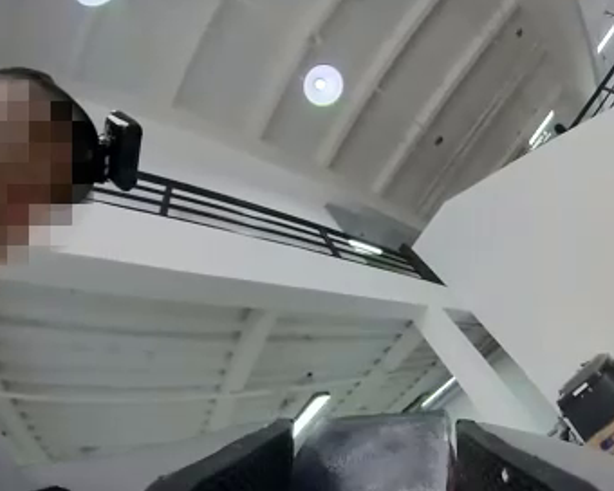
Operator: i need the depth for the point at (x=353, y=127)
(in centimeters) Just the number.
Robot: 518.9
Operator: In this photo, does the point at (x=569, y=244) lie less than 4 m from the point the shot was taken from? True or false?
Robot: True.
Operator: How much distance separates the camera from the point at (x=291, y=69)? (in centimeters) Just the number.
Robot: 426.3
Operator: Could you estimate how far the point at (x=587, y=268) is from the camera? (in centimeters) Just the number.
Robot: 169.5
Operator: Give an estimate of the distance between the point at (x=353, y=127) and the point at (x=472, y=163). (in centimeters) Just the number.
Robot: 343.0
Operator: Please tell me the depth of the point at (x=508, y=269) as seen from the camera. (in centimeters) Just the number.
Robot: 240.2
